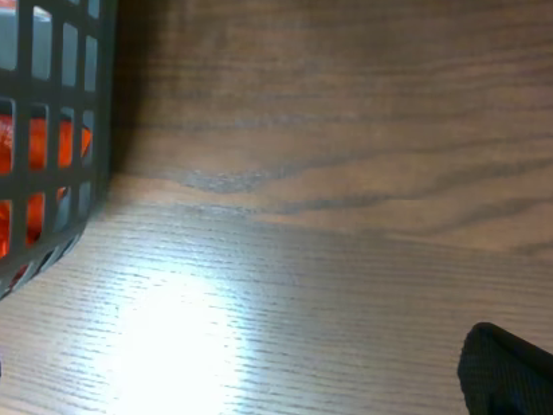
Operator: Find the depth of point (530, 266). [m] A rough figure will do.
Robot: The camera is 0.25 m from point (530, 266).
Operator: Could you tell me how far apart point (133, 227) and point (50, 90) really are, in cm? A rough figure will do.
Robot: roughly 12 cm
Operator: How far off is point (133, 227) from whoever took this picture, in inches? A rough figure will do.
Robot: That's 10 in.
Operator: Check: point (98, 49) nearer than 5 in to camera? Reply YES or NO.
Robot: NO
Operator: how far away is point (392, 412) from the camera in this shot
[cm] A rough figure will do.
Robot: Depth: 26 cm.
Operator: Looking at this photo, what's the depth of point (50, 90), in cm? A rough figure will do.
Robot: 17 cm, roughly.
